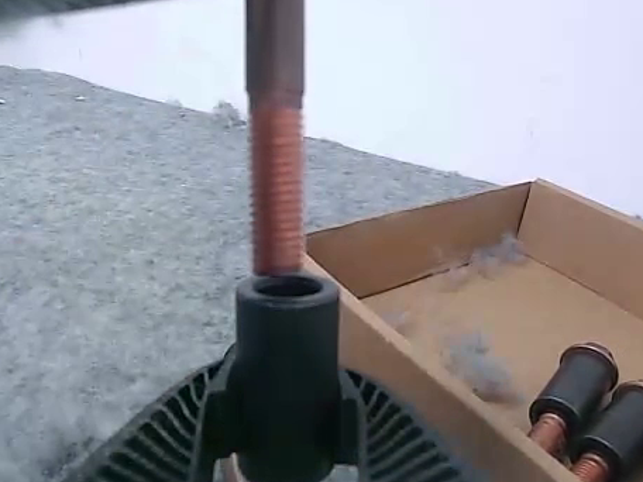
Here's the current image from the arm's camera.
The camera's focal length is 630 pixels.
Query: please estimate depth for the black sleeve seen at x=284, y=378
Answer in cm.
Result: Roughly 10.9cm
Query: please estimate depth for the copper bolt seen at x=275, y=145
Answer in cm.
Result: Roughly 10.5cm
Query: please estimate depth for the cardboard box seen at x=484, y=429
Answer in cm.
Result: Roughly 16.7cm
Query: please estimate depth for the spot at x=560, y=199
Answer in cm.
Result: Roughly 31.5cm
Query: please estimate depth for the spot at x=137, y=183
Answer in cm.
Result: Roughly 40.8cm
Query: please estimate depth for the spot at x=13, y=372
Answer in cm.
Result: Roughly 23.9cm
